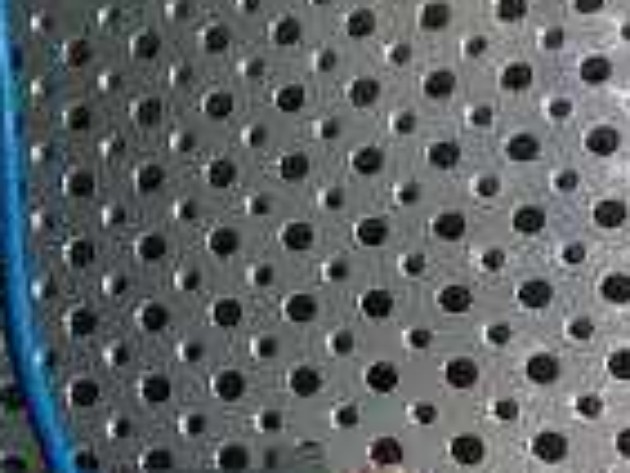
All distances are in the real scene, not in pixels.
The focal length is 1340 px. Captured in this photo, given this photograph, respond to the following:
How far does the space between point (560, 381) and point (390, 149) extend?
0.250 feet

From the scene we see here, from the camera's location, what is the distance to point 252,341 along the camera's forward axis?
36.2 centimetres

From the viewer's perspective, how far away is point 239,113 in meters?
0.38

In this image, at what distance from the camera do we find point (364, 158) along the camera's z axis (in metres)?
0.38

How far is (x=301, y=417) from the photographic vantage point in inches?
14.00

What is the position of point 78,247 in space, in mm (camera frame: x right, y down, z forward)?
(-66, 3, 374)

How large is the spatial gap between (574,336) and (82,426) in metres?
0.13

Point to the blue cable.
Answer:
[11, 203]

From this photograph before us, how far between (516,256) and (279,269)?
0.06 metres

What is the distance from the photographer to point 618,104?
376 mm

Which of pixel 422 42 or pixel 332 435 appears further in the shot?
pixel 422 42

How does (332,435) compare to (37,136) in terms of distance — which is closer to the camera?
(332,435)

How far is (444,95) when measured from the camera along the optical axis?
384mm

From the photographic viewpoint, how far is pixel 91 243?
371 mm

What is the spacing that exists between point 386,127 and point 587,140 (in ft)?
0.17

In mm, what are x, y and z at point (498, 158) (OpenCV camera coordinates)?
(48, -20, 373)

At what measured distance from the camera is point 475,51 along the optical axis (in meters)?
0.38

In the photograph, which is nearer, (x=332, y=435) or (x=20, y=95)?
(x=332, y=435)
